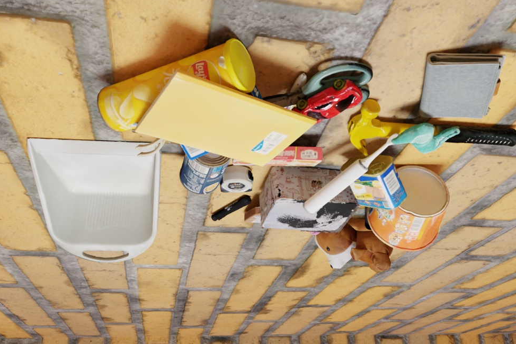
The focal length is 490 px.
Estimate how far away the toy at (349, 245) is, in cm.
117.5
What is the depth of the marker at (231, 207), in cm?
109.0
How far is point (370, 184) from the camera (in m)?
0.855
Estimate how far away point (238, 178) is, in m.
0.929
